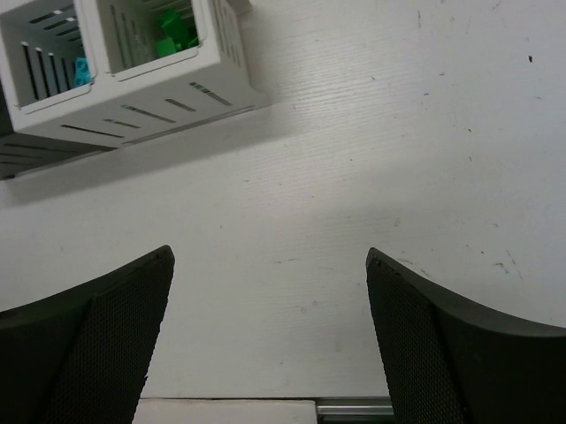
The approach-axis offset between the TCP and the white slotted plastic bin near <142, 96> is 15.8 cm.
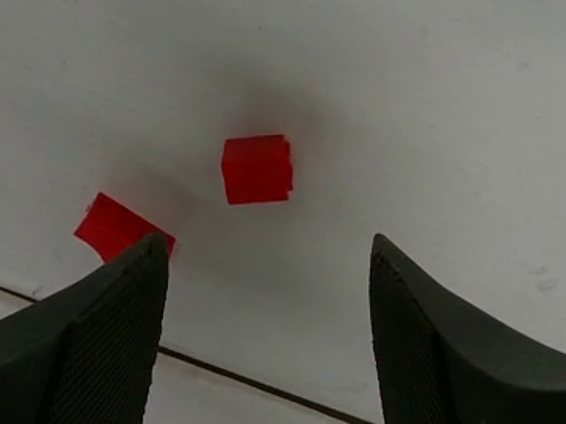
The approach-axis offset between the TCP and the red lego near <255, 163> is 4.2 cm.
